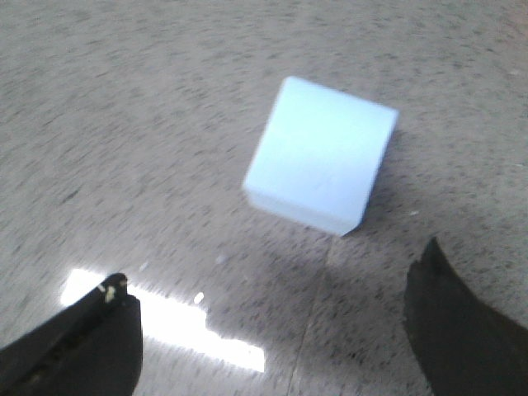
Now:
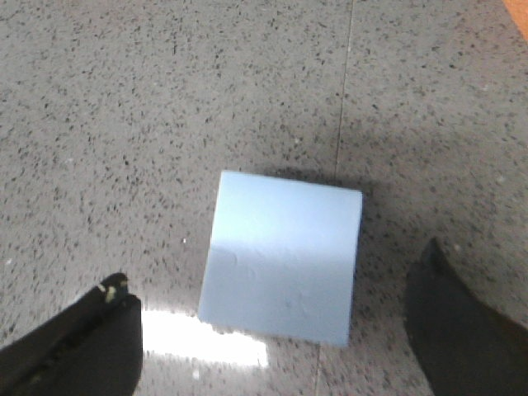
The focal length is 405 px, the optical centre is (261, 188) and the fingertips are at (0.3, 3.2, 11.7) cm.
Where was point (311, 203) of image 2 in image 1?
[353, 113]
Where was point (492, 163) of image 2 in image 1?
[507, 133]
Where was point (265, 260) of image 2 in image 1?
[306, 150]
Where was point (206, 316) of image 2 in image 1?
[253, 180]
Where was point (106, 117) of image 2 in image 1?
[189, 39]
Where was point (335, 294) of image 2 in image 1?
[357, 184]
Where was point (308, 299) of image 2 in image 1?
[333, 184]
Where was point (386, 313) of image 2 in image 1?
[390, 237]
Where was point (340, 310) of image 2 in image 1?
[358, 199]
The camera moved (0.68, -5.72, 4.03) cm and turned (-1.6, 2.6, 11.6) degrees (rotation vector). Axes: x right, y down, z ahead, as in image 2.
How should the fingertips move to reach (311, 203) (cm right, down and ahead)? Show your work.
In image 1: (353, 113)
Lens distortion: small
With the camera's turn undone = (353, 113) rotated by (1.6, -2.6, -11.6) degrees = (316, 87)
Shift in y = 87 - 203 = -116 px
Pixels from centre = 87 - 188 = -101 px
Depth = (focal length · move down - pixels from centre · move ahead) / shift = (405 · (-5.72) - (-101) · 4.03) / (-116) = (-2316.6 - (-407.03)) / (-116) = -1909.57 / (-116) = 16.5 cm
Right of the camera = (x - centre x) · depth / focal length = (311 - 261) · 16.5 / 405 = 2.0 cm
Down from the camera = (y - centre y) · depth / focal length = (203 - 188) · 16.5 / 405 = 0.6 cm
From the fingertips = (right, down, depth) - fingertips = (2.0, 0.6, 16.5) - (0.3, 3.2, 11.7) = (1.7, -2.6, 4.8) cm
Would closing now pinch that exact spot? no
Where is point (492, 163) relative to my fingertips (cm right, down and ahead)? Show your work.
In image 1: (507, 133)
Lens distortion: small
With the camera's turn undone = (507, 133) rotated by (1.6, -2.6, -11.6) degrees = (467, 77)
Shift in y = 77 - 163 = -86 px
Pixels from centre = 77 - 188 = -111 px
Depth = (focal length · move down - pixels from centre · move ahead) / shift = (405 · (-5.72) - (-111) · 4.03) / (-86) = (-2316.6 - (-447.33)) / (-86) = -1869.27 / (-86) = 21.7 cm
Right of the camera = (x - centre x) · depth / focal length = (492 - 261) · 21.7 / 405 = 12.4 cm
Down from the camera = (y - centre y) · depth / focal length = (163 - 188) · 21.7 / 405 = -1.3 cm
From the fingertips = (right, down, depth) - fingertips = (12.4, -1.3, 21.7) - (0.3, 3.2, 11.7) = (12.1, -4.5, 10.0) cm
Would closing now pinch that exact spot? no
